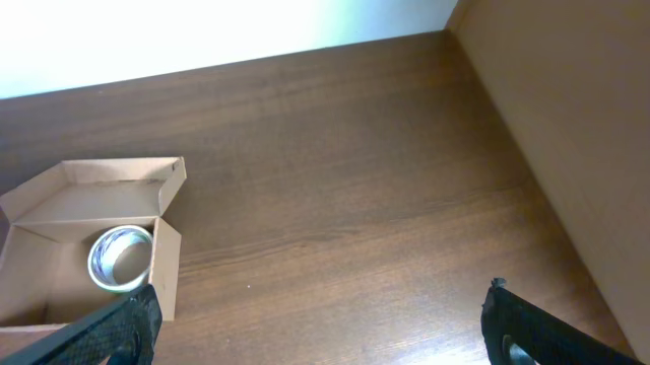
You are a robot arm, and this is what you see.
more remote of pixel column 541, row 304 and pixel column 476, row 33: pixel column 476, row 33
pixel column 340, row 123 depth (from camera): 26 inches
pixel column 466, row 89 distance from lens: 29 inches
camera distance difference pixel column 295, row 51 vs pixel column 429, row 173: 4 inches
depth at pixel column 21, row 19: 20 inches
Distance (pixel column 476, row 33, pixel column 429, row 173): 14 inches
